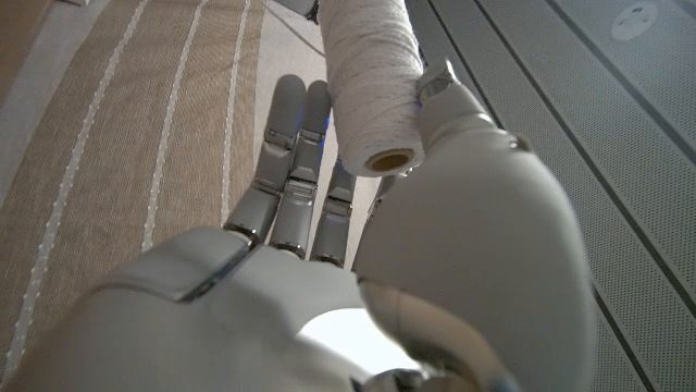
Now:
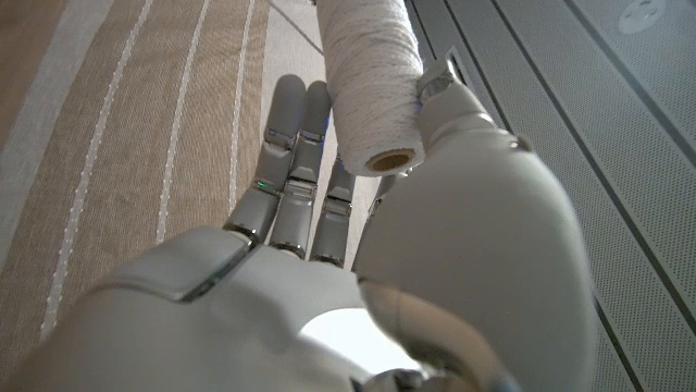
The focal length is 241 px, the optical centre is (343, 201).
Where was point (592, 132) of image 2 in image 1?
[591, 138]
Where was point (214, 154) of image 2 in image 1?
[204, 175]
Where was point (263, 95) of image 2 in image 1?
[256, 111]
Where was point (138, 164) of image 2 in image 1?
[120, 191]
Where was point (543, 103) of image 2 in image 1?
[540, 111]
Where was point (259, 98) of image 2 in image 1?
[252, 114]
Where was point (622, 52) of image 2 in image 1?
[617, 59]
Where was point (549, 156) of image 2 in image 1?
[550, 163]
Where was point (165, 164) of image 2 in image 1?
[150, 190]
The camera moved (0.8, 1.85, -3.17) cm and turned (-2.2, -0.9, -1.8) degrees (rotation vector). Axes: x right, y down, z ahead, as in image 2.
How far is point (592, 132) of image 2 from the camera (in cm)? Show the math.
In image 1: (591, 138)
Lens distortion: small
Corrected for the turn = (591, 138) rotated by (2.2, 0.9, 1.8) degrees = (604, 135)
Parallax in x = 604 - 592 = 12 px
Pixels from centre = 604 - 343 = 261 px
Depth = (focal length * move right - pixels from centre * move ahead) / parallax = (241 * 0.8 - 261 * (-3.17)) / 12 = (192.8 - (-827.37)) / 12 = 1020.17 / 12 = 85.0 cm
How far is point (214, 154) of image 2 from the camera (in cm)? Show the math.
In image 1: (204, 175)
Lens distortion: small
Corrected for the turn = (204, 175) rotated by (2.2, 0.9, 1.8) degrees = (209, 162)
Parallax in y = 162 - 154 = 8 px, too small to triangulate
Depth by eye ~ 49.3 cm
